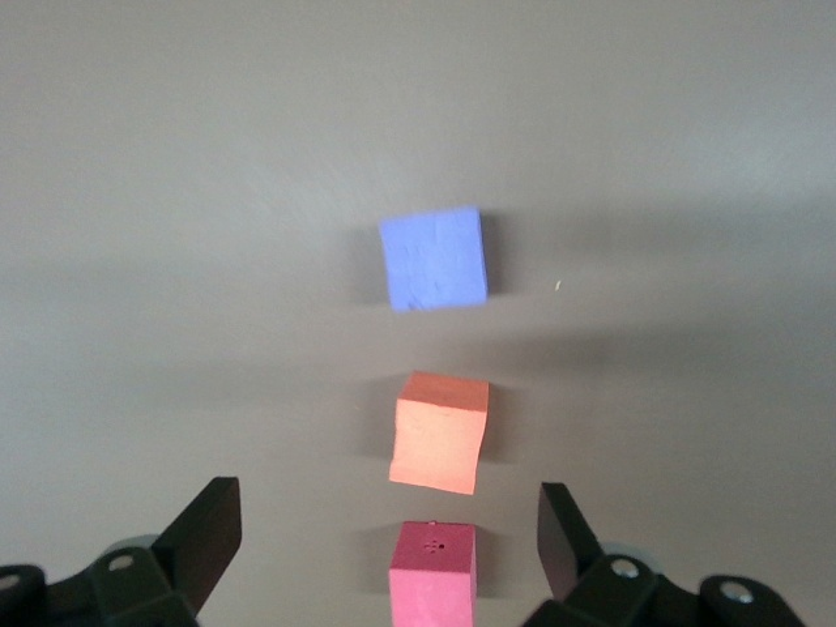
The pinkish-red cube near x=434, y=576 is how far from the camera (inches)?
about 14.3 in

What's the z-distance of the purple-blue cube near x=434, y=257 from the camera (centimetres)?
about 31.6 cm

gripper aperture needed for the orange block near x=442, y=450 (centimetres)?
about 6.0 cm

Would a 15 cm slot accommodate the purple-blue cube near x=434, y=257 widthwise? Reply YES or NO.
YES

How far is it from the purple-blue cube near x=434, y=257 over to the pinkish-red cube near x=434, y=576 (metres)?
about 0.228 m

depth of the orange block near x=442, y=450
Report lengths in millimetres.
about 343 mm

